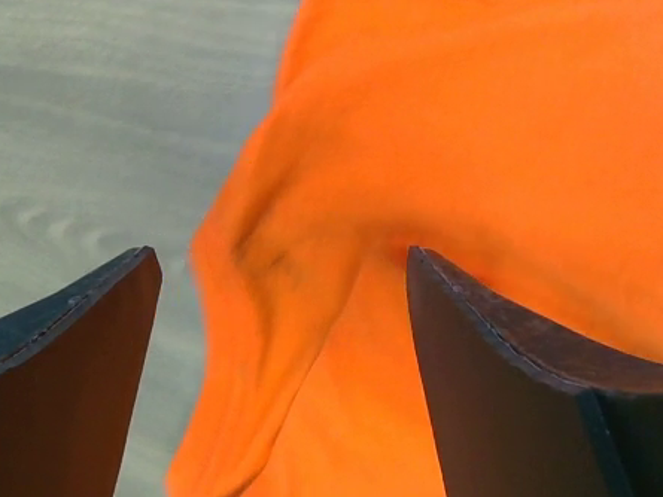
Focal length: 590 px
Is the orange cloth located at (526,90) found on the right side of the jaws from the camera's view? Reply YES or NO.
YES.
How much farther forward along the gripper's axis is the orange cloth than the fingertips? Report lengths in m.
0.077
